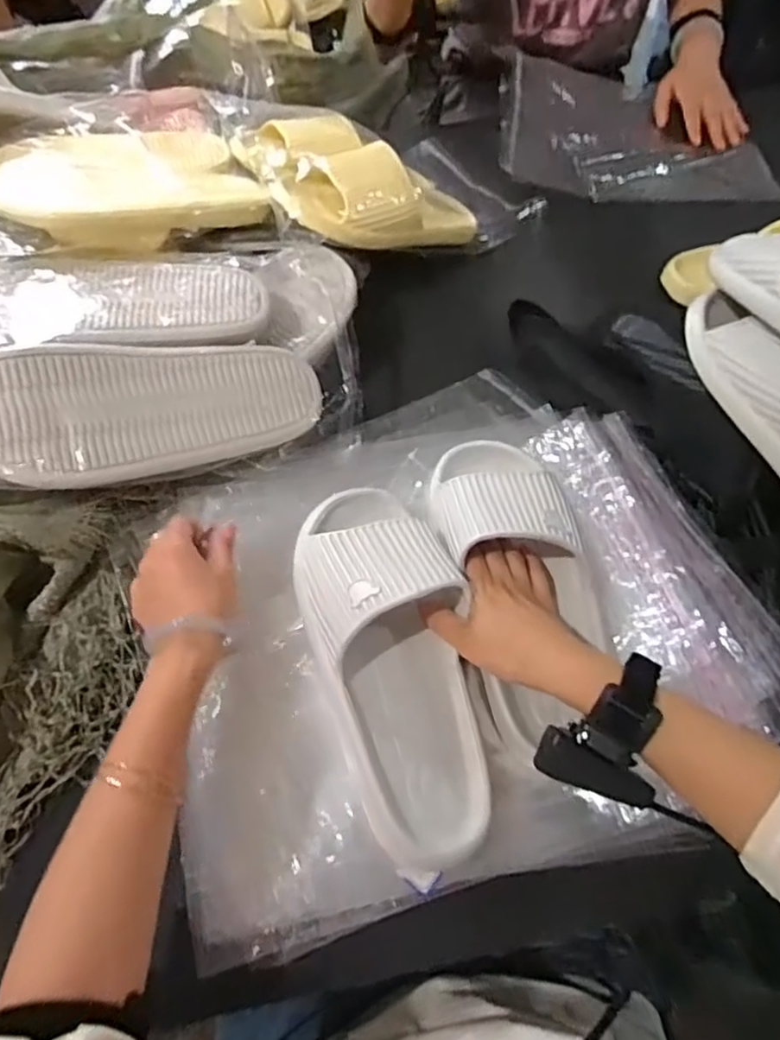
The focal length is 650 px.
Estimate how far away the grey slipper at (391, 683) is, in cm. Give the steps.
Edges: (350, 490), (463, 862)
Actual size parallel to the image plane: about 28.0 cm
Size in the image = sqrt((463 - 350)^2 + (862 - 490)^2) = 389 px
Depth = focal length * actual size / size in the image = 650 * 28.0 / 389 = 46.8 cm
